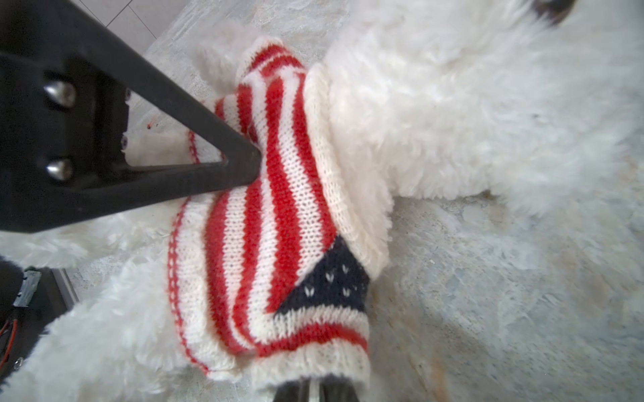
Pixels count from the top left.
In a straight line, is the teddy bear within 5 cm of where the gripper's fingertips are?
A. Yes B. No
-> B.
To line up with the striped sweater at (276, 260), should the gripper sidestep left or right?
A. left B. right
-> A.
In image coordinates, must the striped sweater at (276, 260) move up or down to reach the teddy bear?
A. up B. down
-> A.
